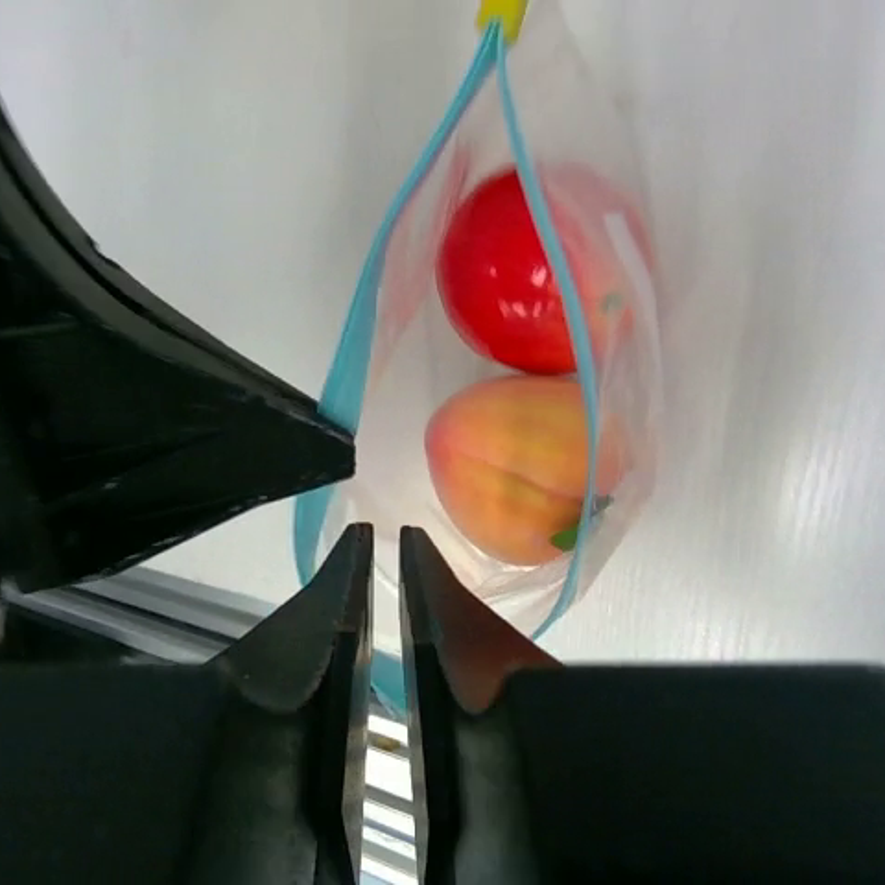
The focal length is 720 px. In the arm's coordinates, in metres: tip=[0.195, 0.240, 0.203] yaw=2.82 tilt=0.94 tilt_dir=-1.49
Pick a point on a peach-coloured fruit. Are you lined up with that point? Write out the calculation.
Peach-coloured fruit: at (506, 441)
Spot straight below the gripper: (550, 493)
Gap right in the picture ≈ -0.015 m
Gap up in the picture ≈ 0.018 m
Picture right, in the arm's axes = (cos(yaw), sin(yaw)) = (cos(2.82), sin(2.82)) = (-0.949, 0.316)
Picture up, in the arm's axes = (-sin(yaw), cos(yaw)) = (-0.316, -0.949)
Move = gap right × picture right + gap up × picture up = -0.015 × (-0.949, 0.316) + 0.018 × (-0.316, -0.949) = (0.009, -0.022) m
Goal = tip + move = (0.195, 0.240) + (0.009, -0.022) = (0.204, 0.218) m
Distance to move = √(0.009² + (-0.022)²) = 0.024 m
Lined up (within 0.02 m)? 0.024 ≥ 0.02, so no
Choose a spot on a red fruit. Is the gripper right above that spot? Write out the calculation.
Red fruit: at (498, 286)
Spot straight below the gripper: (550, 493)
Gap right in the picture ≈ -0.018 m
Gap up in the picture ≈ 0.074 m
Picture right, in the arm's axes = (cos(yaw), sin(yaw)) = (cos(2.82), sin(2.82)) = (-0.949, 0.316)
Picture up, in the arm's axes = (-sin(yaw), cos(yaw)) = (-0.316, -0.949)
Move = gap right × picture right + gap up × picture up = -0.018 × (-0.949, 0.316) + 0.074 × (-0.316, -0.949) = (-0.006, -0.076) m
Goal = tip + move = (0.195, 0.240) + (-0.006, -0.076) = (0.189, 0.164) m
Distance to move = √((-0.006)² + (-0.076)²) = 0.076 m
Lined up (within 0.02 m)? 0.076 ≥ 0.02, so no
